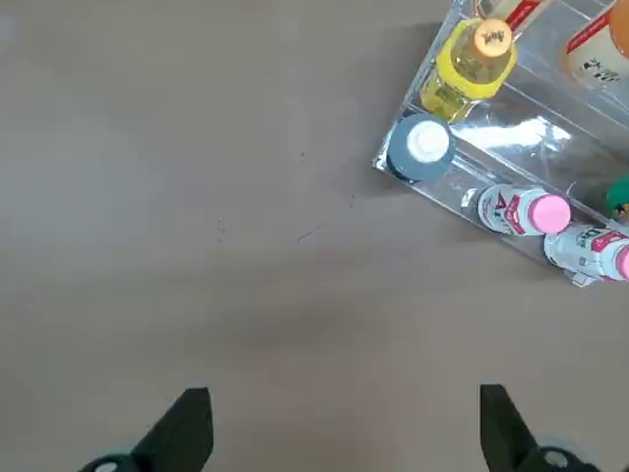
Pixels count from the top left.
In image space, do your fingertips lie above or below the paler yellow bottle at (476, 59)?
Below.

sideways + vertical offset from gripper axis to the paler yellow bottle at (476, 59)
Right: 3.4 inches and up: 6.4 inches.

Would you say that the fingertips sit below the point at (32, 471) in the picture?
No.

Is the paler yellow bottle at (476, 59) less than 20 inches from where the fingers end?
Yes.

